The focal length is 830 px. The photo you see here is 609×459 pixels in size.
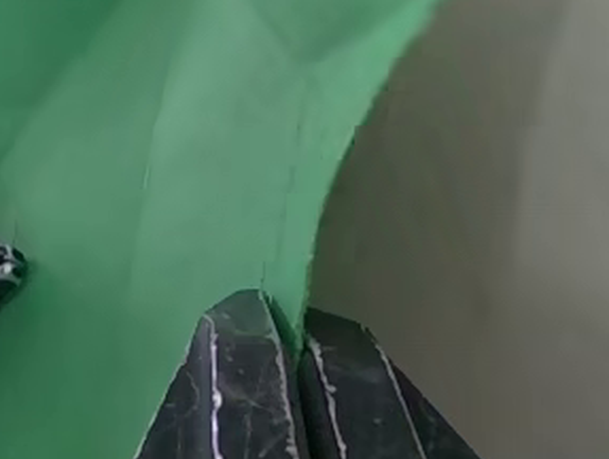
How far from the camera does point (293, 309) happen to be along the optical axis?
8.9 cm

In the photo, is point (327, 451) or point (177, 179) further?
point (177, 179)

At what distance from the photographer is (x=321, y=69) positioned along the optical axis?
0.117 m

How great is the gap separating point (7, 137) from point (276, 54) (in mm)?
75

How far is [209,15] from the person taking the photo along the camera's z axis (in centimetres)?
13.4

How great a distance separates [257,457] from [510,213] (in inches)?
2.20

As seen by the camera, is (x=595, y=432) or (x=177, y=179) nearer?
(x=595, y=432)

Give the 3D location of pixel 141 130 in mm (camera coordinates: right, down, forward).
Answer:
(-28, -17, 143)

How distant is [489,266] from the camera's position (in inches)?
4.23

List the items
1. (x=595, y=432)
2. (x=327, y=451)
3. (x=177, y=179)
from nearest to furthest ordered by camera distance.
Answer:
(x=327, y=451) < (x=595, y=432) < (x=177, y=179)

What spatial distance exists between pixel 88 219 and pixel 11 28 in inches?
1.98

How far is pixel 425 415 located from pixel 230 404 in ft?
0.055

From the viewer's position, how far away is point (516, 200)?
0.108 m

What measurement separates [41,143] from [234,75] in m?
0.053

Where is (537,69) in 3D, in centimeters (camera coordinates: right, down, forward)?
(3.0, -2.1, 11.0)

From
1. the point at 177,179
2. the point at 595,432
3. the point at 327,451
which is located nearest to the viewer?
the point at 327,451

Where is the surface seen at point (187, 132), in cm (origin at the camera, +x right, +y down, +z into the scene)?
(-1.9, -1.6, 13.4)

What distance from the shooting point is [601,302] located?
0.328 feet

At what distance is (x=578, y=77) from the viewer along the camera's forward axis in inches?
4.23

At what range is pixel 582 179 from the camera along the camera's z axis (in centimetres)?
10.4

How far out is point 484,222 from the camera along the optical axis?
109 millimetres

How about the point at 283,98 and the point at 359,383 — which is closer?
the point at 359,383

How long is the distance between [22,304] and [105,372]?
1.20 inches
